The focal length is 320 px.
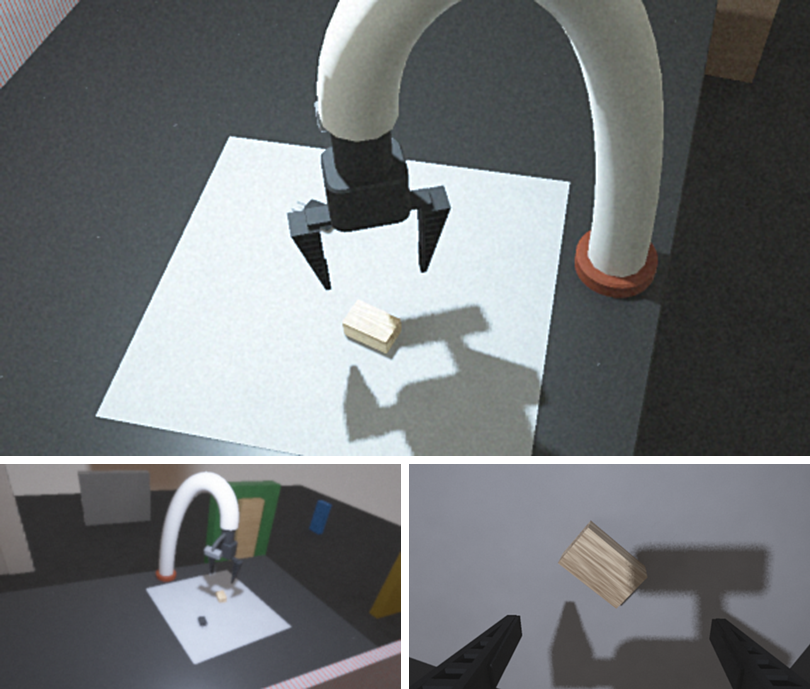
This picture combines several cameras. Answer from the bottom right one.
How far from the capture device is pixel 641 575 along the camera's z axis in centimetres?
22.3

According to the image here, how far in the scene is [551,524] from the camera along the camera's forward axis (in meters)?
0.234

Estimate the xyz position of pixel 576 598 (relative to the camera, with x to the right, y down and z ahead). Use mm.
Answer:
(-26, 17, 256)

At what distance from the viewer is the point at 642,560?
9.56 inches

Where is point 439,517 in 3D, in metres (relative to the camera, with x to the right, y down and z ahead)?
(-0.124, -0.043, 0.234)

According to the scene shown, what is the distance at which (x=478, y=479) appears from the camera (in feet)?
0.732

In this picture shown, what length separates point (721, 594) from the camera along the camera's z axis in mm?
252

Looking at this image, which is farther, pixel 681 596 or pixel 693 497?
pixel 681 596

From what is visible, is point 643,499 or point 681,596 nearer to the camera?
point 643,499

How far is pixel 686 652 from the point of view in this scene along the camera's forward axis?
0.897 feet

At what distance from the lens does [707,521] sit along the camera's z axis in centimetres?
23.1

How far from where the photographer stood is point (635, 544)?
0.782ft

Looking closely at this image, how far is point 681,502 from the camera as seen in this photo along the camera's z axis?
22.6 centimetres

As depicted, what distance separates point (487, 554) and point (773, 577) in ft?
0.715

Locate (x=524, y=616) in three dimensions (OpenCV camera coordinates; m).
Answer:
(-0.069, 0.033, 0.264)

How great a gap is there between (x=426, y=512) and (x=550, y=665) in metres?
0.155

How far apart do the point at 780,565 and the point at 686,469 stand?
0.103 meters

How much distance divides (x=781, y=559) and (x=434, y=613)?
0.907 feet

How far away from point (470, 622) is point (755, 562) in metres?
0.231

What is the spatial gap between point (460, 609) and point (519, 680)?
8.2 cm
